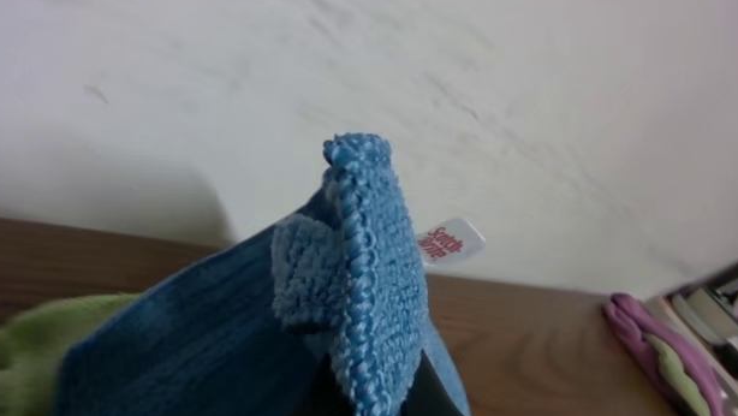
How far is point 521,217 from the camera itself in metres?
0.458

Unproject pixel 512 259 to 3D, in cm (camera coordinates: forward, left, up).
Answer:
(54.0, -20.0, -7.1)

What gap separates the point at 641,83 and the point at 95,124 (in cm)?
42.6

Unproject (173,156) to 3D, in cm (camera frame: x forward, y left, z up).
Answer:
(23.3, 11.6, 3.1)

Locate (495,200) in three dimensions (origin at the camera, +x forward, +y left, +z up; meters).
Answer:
(0.409, -0.133, 0.008)

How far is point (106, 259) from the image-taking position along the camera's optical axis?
191 mm

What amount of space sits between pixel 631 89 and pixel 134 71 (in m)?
0.396

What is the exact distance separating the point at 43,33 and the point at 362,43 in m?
0.149

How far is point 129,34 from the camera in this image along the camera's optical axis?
179mm

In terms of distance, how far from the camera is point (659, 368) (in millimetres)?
618

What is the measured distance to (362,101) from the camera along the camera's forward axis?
0.835 ft

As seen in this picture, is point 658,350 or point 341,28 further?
point 658,350

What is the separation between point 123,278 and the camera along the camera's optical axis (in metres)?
0.191

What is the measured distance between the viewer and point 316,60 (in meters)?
0.222

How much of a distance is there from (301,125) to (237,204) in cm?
7.6

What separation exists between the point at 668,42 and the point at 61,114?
43.9 cm

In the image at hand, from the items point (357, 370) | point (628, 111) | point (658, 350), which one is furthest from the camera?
point (658, 350)

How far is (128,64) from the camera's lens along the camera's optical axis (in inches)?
7.39

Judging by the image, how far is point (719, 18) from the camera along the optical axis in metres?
0.327

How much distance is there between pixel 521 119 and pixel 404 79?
0.423ft

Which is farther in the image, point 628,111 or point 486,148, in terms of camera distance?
point 628,111

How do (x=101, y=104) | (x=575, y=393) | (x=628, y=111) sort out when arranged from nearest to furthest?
1. (x=101, y=104)
2. (x=628, y=111)
3. (x=575, y=393)
